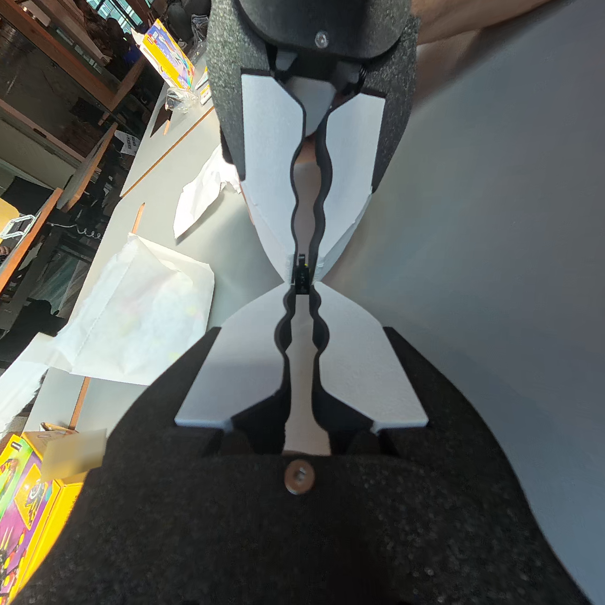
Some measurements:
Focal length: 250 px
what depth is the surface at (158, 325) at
The camera is 0.206 metres from the surface at (158, 325).
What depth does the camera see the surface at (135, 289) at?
It's 0.195 metres away.
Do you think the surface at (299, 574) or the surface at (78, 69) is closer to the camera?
The surface at (299, 574) is closer to the camera.
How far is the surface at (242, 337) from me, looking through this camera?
Roughly 0.090 metres.
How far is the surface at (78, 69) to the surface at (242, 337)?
Roughly 5.581 metres.
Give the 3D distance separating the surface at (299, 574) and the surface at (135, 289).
Somewhere around 0.208 metres.
